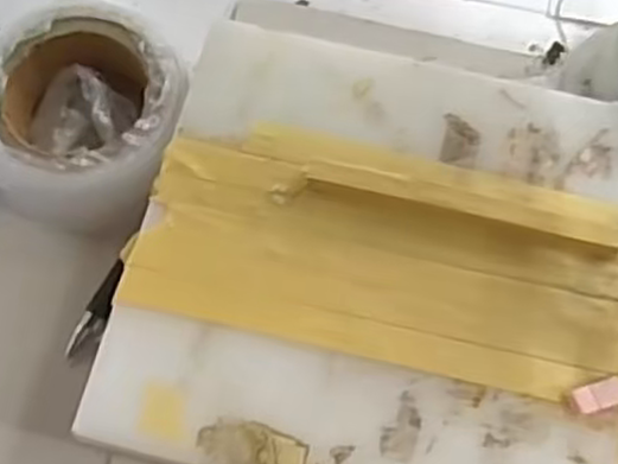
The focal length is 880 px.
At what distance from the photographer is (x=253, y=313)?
1.158 ft

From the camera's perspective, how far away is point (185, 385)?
34.2 centimetres

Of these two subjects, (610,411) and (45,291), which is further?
(45,291)

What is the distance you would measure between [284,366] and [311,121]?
0.111 m

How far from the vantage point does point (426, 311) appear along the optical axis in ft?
1.172

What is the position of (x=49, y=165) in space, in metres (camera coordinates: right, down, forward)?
(-0.117, -0.030, 0.389)

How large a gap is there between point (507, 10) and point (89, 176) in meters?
0.252

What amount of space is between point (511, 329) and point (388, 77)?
12.5 centimetres

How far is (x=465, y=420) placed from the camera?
342 millimetres

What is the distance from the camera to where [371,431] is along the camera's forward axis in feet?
1.109

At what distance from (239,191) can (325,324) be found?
0.068m

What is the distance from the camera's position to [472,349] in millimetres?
353

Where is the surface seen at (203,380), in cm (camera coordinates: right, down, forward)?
(-4.2, 5.8, 34.3)

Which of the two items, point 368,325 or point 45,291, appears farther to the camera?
point 45,291

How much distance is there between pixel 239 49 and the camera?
398 mm

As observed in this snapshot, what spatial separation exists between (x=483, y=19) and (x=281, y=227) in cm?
20.0

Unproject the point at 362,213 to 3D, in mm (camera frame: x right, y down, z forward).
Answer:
(22, -8, 370)

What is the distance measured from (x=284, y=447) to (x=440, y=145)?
0.148 metres

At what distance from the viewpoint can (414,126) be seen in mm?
392

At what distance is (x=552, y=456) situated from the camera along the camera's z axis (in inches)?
13.34
